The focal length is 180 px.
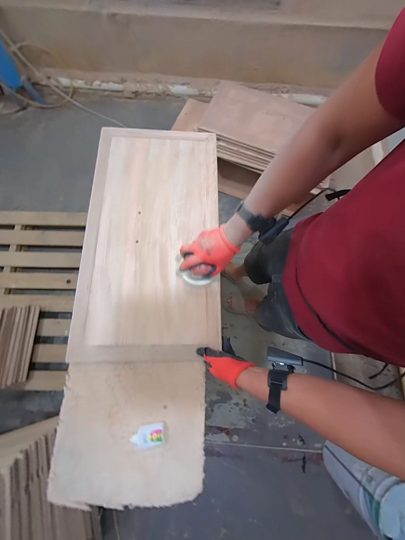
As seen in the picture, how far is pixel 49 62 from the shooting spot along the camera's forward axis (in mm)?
1533

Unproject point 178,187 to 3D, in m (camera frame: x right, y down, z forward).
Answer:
(-0.077, -0.270, 0.601)

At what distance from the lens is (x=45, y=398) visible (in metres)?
1.115

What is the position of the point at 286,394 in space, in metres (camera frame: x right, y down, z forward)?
(0.152, 0.225, 0.333)

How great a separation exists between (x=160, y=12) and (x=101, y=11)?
1.424 feet

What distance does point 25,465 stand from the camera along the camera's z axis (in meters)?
0.673

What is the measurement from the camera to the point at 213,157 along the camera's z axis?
2.097 feet

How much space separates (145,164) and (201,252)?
41.6cm

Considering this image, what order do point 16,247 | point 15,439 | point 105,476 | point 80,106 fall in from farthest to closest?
point 80,106 > point 16,247 > point 15,439 > point 105,476

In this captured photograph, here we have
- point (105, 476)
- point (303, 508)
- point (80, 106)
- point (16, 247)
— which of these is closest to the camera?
point (105, 476)

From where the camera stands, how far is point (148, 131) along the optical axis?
643mm

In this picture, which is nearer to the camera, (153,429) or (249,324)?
(153,429)

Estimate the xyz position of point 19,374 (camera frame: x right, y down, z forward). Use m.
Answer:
(-0.966, 0.551, 0.970)

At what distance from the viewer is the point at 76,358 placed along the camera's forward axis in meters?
0.460

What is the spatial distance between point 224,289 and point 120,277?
854 mm

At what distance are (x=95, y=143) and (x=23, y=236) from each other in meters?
0.885

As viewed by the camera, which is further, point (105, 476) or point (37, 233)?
point (37, 233)

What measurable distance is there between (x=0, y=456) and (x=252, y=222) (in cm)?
119.8

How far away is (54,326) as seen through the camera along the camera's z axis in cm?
110.7

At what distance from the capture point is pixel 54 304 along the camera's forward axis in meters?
1.130

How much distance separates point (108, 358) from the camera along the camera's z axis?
18.63 inches

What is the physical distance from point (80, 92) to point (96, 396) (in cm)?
236.3

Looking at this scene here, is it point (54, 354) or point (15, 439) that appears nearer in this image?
point (15, 439)
